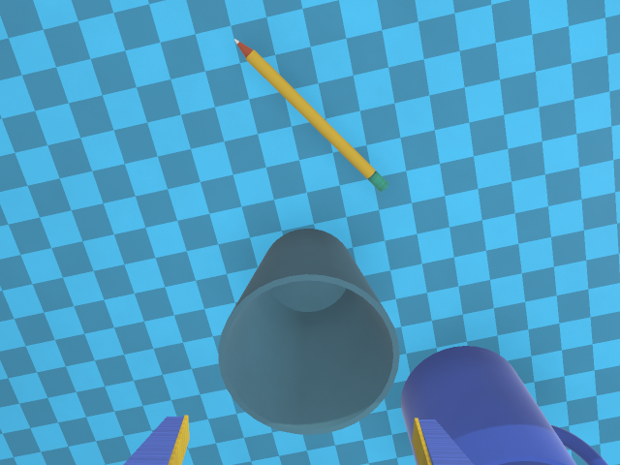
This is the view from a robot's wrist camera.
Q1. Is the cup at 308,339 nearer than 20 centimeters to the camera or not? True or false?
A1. false

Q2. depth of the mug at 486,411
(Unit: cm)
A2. 32.2 centimeters.

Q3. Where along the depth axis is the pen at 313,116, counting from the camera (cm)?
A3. Maybe 33.5 centimeters.

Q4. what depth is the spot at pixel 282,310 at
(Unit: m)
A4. I'd say 0.369 meters.

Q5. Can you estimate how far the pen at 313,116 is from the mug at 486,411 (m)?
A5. Roughly 0.197 meters in a straight line.

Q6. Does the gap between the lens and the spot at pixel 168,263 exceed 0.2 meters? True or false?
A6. true

